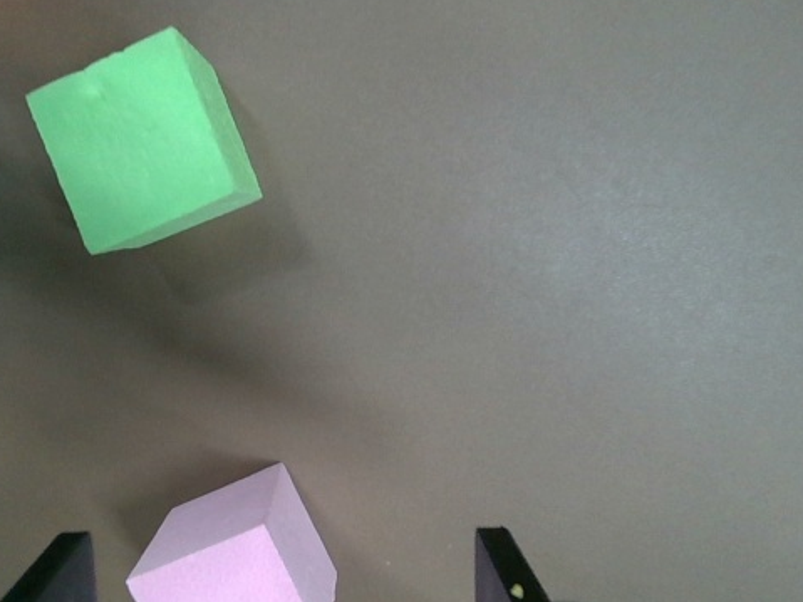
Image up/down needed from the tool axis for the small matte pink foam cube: down
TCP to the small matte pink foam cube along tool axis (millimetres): 68
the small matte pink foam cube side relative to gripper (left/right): left
